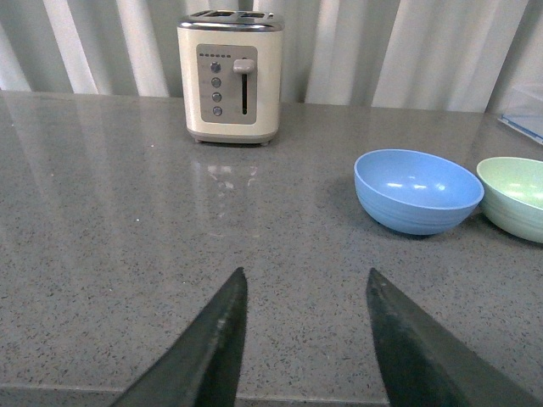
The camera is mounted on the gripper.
Under 0.7 metres from the camera, point (25, 276)? Return JSON.
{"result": true}
Measure how far point (478, 31) and point (322, 120) are from each other. Measure in metres. Return JSON.
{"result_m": 0.375}
Which is the closer of the two, point (501, 348) or point (516, 227)? Return JSON.
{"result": "point (501, 348)"}
I want the one farther from the camera, point (485, 276) or point (322, 120). Return JSON.
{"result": "point (322, 120)"}
Of point (478, 31) and point (182, 182), which has the smaller depth? Return JSON.
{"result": "point (182, 182)"}
For the log: distance between point (516, 227) and point (25, 276)? Measure in metres. Return JSON.
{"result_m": 0.480}
